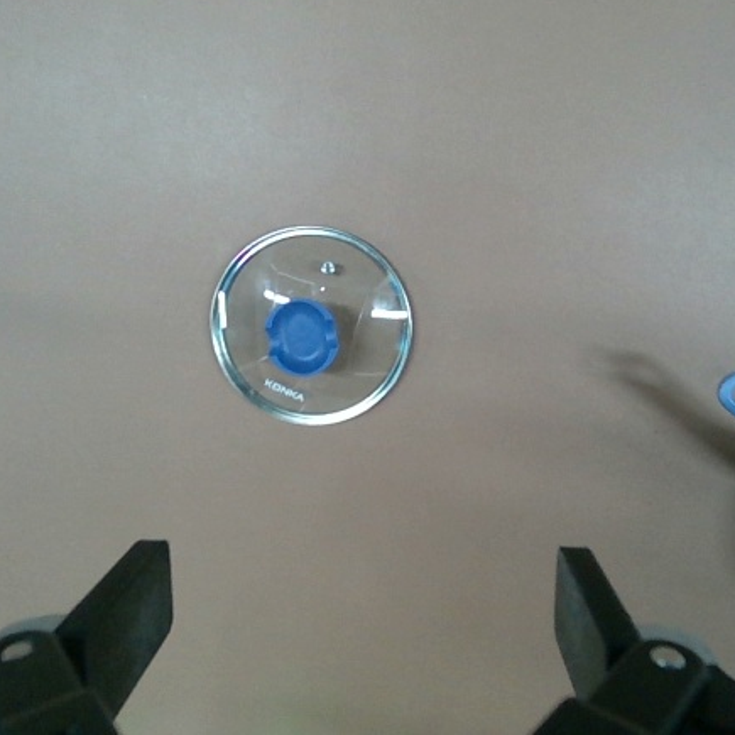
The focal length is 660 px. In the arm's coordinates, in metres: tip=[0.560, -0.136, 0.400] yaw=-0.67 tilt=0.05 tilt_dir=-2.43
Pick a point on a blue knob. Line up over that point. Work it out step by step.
Blue knob: pixel (301, 328)
Where the gripper would land: (398, 343)
Offset right in the image ~ -0.074 m
Offset up in the image ~ 0.021 m
Image right, in the arm's axes = (cos(yaw), sin(yaw)) = (cos(-0.67), sin(-0.67)) = (0.784, -0.621)
Image up, in the arm's axes = (-sin(yaw), cos(yaw)) = (0.621, 0.784)
Move = offset right * image right + offset up * image up = -0.074 * (0.784, -0.621) + 0.021 * (0.621, 0.784) = (-0.045, 0.062) m
New position = tip + move = (0.560, -0.136) + (-0.045, 0.062) = (0.515, -0.074) m
Length of the move = sqrt((-0.045)**2 + 0.062**2) = 0.077 m
Already lined up (within 0.02 m)? 0.077 >= 0.02, so no
